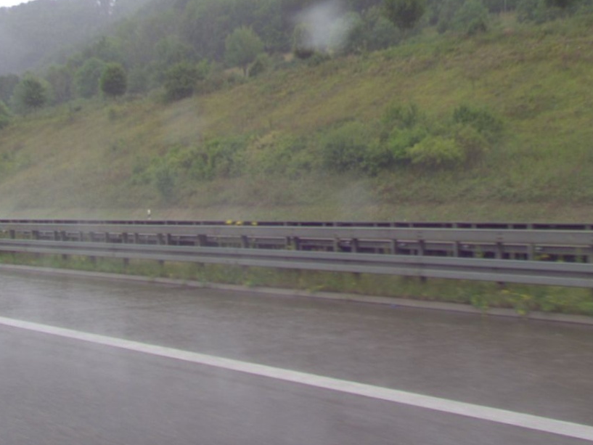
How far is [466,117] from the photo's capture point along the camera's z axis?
43032 millimetres

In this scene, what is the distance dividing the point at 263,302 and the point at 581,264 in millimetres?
5575

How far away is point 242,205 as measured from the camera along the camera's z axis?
45.8 meters

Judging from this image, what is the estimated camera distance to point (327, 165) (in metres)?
44.4

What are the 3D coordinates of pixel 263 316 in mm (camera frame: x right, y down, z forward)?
(-617, 1662, 13323)

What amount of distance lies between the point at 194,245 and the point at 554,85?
36.4m

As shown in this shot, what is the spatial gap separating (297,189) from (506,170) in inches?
510

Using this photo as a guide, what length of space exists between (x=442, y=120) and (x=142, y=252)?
117 feet

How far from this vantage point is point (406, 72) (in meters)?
61.5

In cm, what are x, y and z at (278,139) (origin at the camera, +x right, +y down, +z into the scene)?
(-135, -580, 5197)

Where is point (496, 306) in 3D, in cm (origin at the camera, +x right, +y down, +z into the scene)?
(284, 115, 1038)

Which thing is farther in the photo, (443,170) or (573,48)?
(573,48)

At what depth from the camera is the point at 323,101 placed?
64178mm

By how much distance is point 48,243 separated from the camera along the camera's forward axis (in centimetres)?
2154

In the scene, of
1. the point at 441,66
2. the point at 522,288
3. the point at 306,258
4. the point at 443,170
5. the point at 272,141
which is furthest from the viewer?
the point at 441,66

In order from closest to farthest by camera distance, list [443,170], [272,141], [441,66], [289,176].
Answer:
[443,170] → [289,176] → [272,141] → [441,66]

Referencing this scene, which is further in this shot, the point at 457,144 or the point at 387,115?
the point at 387,115

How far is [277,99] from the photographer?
7040 cm

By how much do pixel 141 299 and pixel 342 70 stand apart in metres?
58.2

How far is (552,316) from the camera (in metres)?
9.74

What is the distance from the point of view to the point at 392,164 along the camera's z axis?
42975 mm

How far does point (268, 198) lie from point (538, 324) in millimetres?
35747
